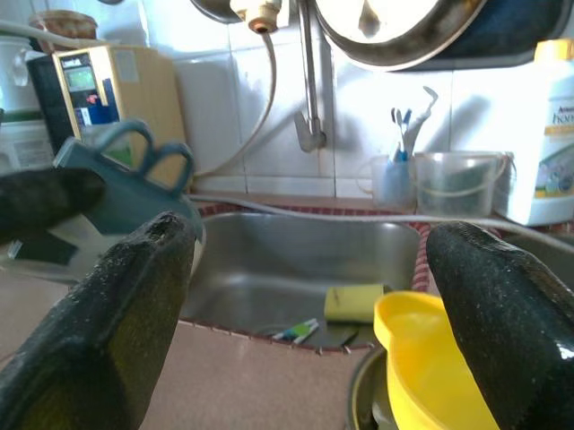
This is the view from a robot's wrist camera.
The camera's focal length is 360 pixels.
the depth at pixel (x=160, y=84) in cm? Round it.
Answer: 66
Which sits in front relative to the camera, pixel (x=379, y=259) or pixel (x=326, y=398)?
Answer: pixel (x=326, y=398)
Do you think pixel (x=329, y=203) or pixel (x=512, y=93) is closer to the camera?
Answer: pixel (x=512, y=93)
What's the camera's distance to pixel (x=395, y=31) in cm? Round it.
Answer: 48
